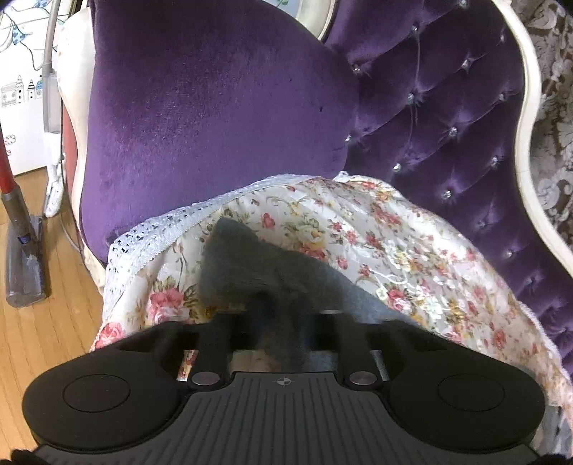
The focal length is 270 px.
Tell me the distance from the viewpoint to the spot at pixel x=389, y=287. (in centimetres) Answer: 23.0 cm.
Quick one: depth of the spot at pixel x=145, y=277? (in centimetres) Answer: 15.0 cm.
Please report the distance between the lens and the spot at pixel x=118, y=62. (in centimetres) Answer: 11.6 cm.
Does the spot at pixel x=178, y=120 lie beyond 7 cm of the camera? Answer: Yes.
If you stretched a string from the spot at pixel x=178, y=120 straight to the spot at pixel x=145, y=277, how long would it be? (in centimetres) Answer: 11.1 cm.
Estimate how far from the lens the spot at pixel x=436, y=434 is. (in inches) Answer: 1.4 in.
